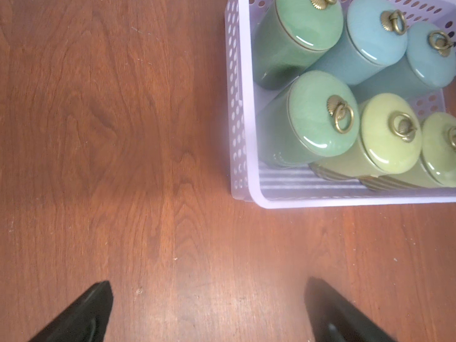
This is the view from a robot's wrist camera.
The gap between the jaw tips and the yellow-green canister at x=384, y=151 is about 21.1cm.
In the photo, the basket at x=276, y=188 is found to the right of the gripper.
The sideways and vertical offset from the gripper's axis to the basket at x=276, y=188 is 8.3cm to the right and 5.6cm down.
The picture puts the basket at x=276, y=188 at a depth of 26.8cm.
